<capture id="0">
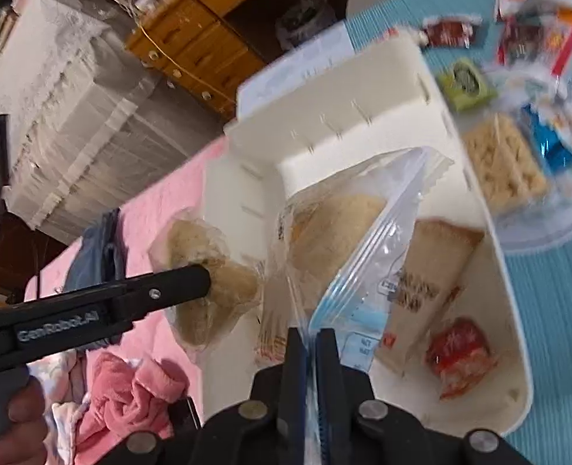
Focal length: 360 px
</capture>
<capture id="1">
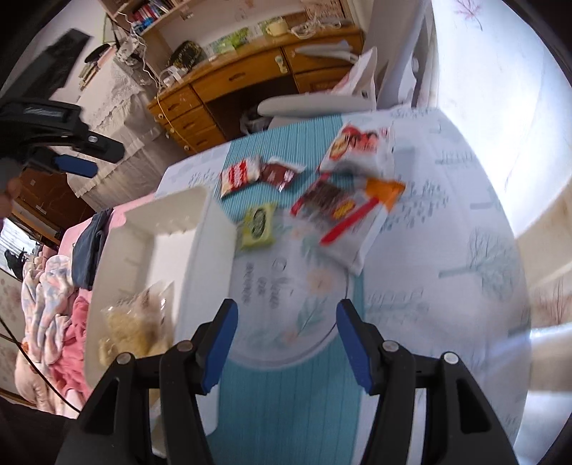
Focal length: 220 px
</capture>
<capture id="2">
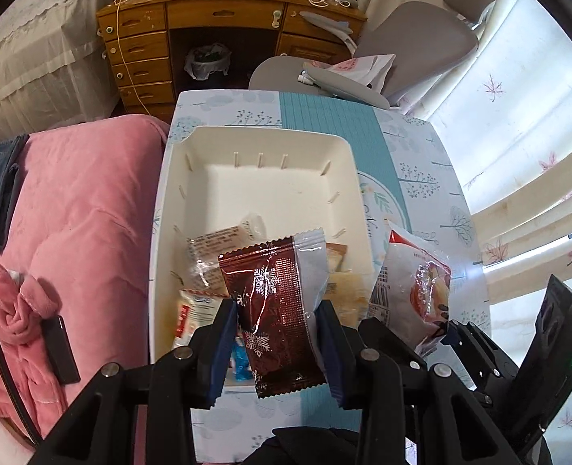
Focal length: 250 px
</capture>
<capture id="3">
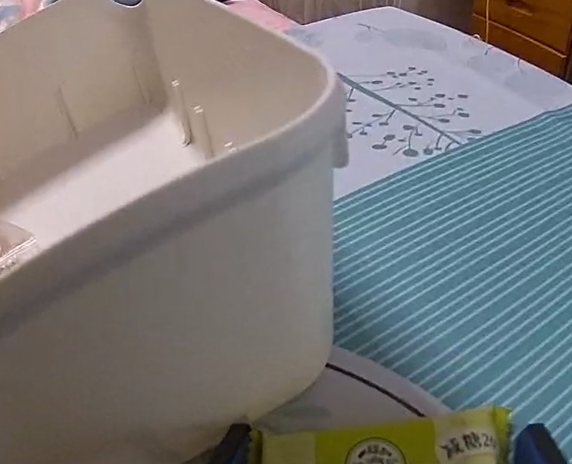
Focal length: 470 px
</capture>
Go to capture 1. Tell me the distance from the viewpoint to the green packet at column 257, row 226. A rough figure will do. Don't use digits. twenty-eight centimetres
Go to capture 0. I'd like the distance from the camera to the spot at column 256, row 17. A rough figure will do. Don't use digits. one hundred twenty-eight centimetres
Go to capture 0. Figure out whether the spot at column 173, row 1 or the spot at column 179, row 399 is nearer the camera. the spot at column 179, row 399
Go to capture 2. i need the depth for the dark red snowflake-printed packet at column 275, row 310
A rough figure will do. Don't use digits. eleven centimetres
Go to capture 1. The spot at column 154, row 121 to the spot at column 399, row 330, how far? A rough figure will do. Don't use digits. one hundred fifty-seven centimetres
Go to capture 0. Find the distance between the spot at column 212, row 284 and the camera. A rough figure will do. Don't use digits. twenty centimetres
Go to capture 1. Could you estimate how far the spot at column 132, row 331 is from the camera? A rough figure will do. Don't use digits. twenty-one centimetres
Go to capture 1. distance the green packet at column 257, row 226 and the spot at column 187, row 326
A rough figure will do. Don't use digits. fifteen centimetres
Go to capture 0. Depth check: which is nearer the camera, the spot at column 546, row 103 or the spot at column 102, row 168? the spot at column 546, row 103
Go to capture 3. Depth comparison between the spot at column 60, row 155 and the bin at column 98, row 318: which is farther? the spot at column 60, row 155
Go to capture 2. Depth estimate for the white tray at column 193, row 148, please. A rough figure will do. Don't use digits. thirty-four centimetres
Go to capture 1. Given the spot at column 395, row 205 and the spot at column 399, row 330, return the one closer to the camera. the spot at column 399, row 330
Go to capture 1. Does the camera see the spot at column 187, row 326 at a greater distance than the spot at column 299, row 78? no
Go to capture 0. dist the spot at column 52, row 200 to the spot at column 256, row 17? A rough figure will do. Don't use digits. one hundred forty-seven centimetres
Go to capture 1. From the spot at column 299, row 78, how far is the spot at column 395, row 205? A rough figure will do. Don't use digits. eighty-nine centimetres
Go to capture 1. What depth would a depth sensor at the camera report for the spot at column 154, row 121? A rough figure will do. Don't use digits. one hundred four centimetres
